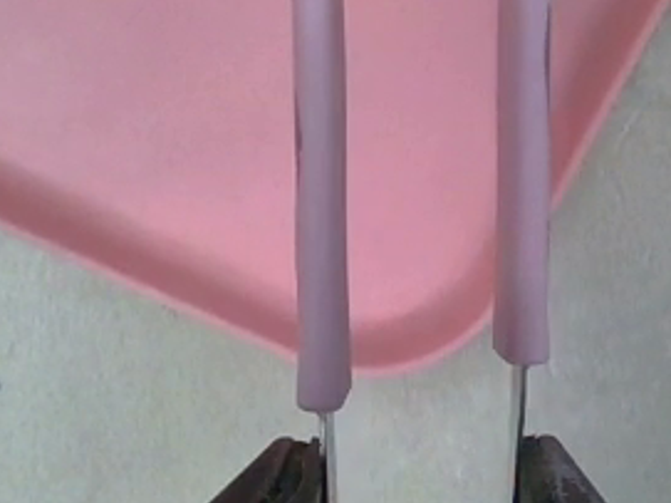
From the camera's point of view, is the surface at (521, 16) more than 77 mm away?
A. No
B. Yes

B.

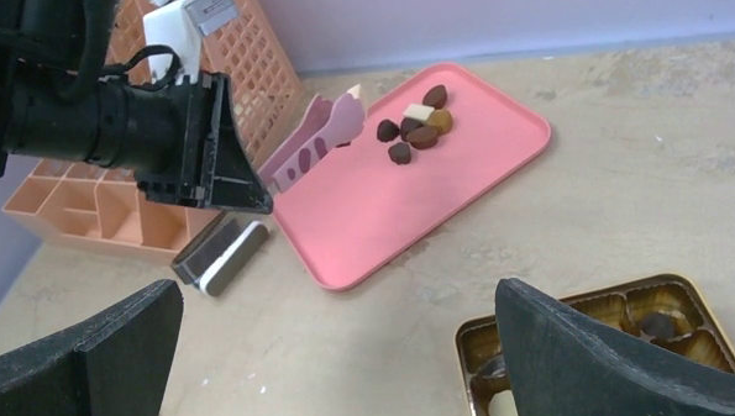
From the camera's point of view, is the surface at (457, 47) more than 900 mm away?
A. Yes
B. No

B.

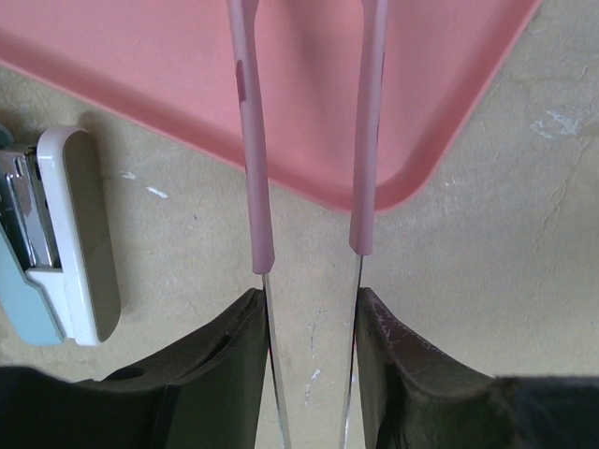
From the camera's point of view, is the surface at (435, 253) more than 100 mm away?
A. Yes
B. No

A.

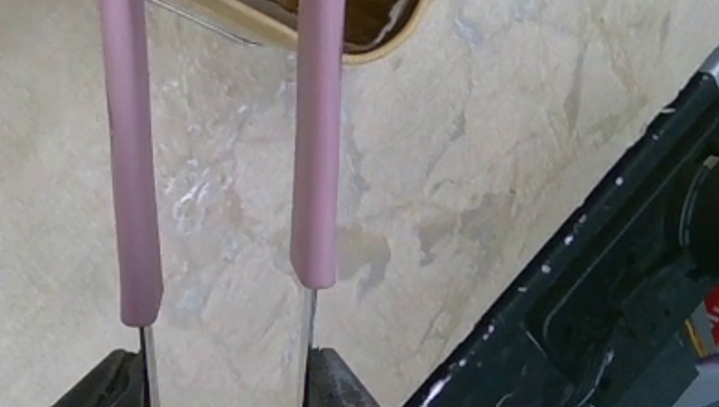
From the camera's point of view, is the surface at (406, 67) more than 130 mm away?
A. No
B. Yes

B.

